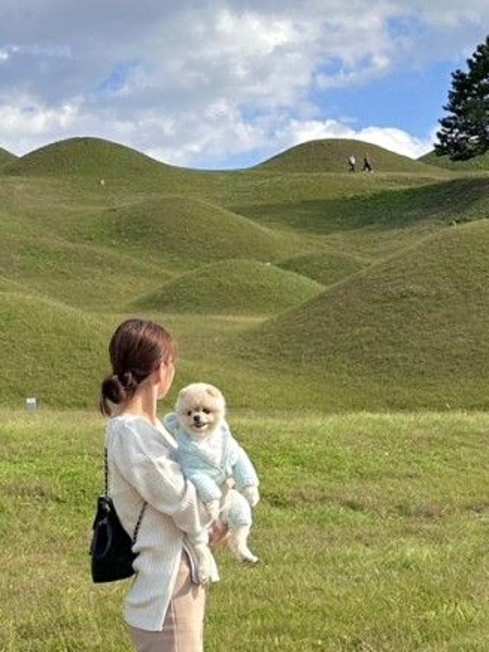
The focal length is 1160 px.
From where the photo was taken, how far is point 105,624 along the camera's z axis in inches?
445

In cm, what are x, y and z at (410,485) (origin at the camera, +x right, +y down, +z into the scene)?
(271, 259, 1953)

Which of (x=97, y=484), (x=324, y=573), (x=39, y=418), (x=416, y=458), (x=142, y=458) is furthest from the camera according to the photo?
(x=39, y=418)

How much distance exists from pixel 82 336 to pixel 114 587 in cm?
2889

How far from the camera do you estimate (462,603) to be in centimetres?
1199

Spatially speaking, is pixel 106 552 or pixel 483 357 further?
pixel 483 357

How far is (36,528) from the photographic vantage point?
51.8 feet

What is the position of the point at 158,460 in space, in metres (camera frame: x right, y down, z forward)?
(-0.38, 0.59, 5.24)

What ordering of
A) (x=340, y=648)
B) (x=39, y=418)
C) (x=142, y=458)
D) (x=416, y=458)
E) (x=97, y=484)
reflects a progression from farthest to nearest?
(x=39, y=418), (x=416, y=458), (x=97, y=484), (x=340, y=648), (x=142, y=458)

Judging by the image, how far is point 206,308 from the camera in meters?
62.4

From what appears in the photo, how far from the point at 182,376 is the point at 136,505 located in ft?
110

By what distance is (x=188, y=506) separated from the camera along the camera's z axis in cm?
527

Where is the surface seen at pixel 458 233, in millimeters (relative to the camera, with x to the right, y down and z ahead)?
(9873, -4301, 54248)

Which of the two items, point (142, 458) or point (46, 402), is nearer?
point (142, 458)

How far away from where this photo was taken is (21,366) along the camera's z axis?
124 ft

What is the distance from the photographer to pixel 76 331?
4170cm

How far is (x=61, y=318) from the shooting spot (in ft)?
140

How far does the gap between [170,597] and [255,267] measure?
210ft

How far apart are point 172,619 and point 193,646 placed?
0.18 meters

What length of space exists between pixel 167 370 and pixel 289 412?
99.3 ft

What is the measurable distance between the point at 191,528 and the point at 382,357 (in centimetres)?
3760

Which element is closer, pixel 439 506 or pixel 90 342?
pixel 439 506

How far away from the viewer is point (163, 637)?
542 cm
